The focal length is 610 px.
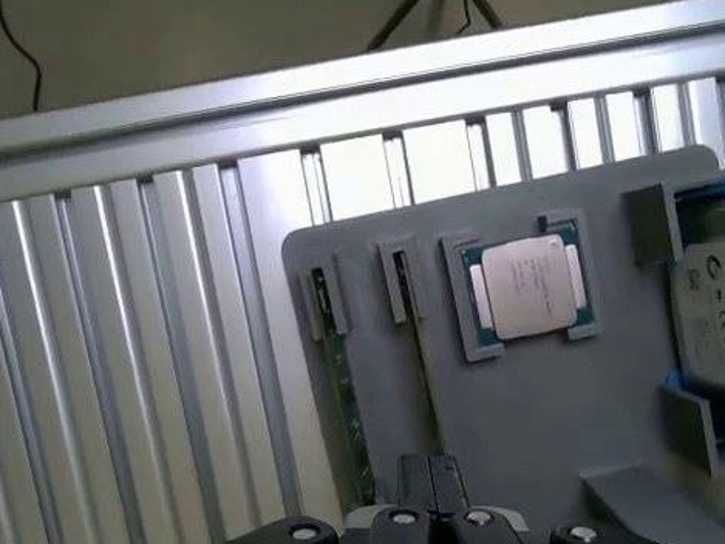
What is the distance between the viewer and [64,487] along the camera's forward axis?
0.969 feet

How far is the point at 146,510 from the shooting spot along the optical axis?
0.967 feet

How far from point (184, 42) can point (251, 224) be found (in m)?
0.99

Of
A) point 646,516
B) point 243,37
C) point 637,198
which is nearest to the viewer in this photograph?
point 646,516

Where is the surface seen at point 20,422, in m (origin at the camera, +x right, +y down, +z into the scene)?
(-0.167, 0.074, 0.297)

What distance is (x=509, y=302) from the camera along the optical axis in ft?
0.89

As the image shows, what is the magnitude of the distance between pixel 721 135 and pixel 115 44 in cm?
113.1

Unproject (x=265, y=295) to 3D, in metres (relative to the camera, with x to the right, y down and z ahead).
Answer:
(-0.046, 0.012, 0.293)

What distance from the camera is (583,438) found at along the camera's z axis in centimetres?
28.5

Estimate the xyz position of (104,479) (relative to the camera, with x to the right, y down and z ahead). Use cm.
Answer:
(-12.7, 10.2, 29.5)

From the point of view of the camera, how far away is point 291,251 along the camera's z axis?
29.0 centimetres

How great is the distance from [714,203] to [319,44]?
1018 millimetres

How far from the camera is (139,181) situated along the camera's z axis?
296 millimetres

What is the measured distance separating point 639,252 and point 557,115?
0.249 feet

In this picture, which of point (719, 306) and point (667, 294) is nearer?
point (719, 306)

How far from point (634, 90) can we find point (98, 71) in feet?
3.62

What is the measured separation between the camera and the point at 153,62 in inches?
45.52

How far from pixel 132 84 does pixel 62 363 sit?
0.99 m

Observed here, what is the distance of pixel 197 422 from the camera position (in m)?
0.30

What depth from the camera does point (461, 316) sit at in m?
0.27

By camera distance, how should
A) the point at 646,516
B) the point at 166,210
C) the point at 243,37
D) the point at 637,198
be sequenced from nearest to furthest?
the point at 646,516 → the point at 637,198 → the point at 166,210 → the point at 243,37

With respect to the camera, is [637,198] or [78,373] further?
[78,373]

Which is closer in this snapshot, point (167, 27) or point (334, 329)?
point (334, 329)
